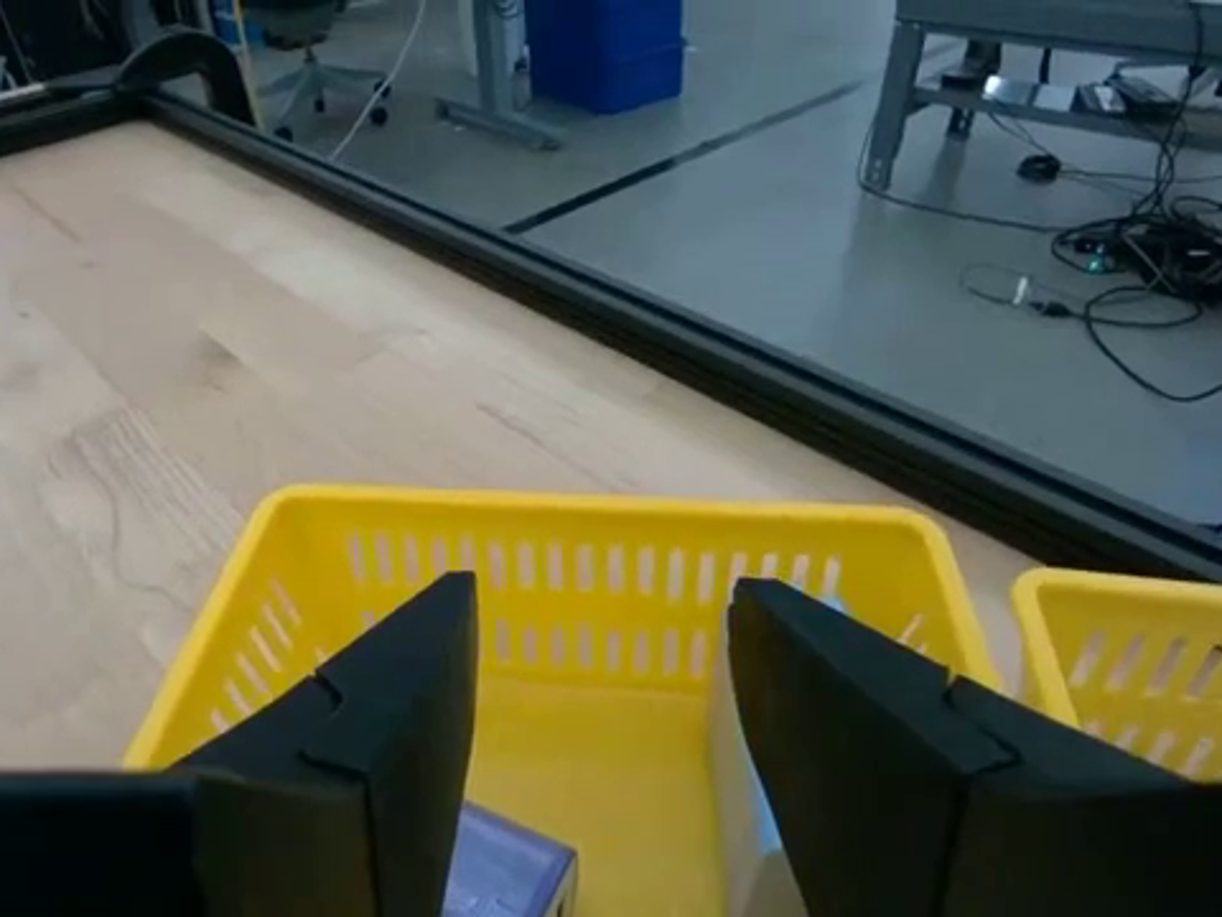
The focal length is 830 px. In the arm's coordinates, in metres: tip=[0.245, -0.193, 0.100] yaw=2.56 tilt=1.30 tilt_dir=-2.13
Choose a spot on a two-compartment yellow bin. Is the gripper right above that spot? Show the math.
Two-compartment yellow bin: at (609, 571)
Spot straight below the gripper: below the picture
Gap right in the picture ≈ 0.006 m
Gap up in the picture ≈ 0.062 m
Picture right, in the arm's axes = (cos(yaw), sin(yaw)) = (cos(2.56), sin(2.56)) = (-0.836, 0.549)
Picture up, in the arm's axes = (-sin(yaw), cos(yaw)) = (-0.549, -0.836)
Move = gap right × picture right + gap up × picture up = 0.006 × (-0.836, 0.549) + 0.062 × (-0.549, -0.836) = (-0.039, -0.049) m
Goal = tip + move = (0.245, -0.193) + (-0.039, -0.049) = (0.206, -0.242) m
Length of the move = √((-0.039)² + (-0.049)²) = 0.063 m
Lined up (within 0.02 m)? 0.063 ≥ 0.02, so no
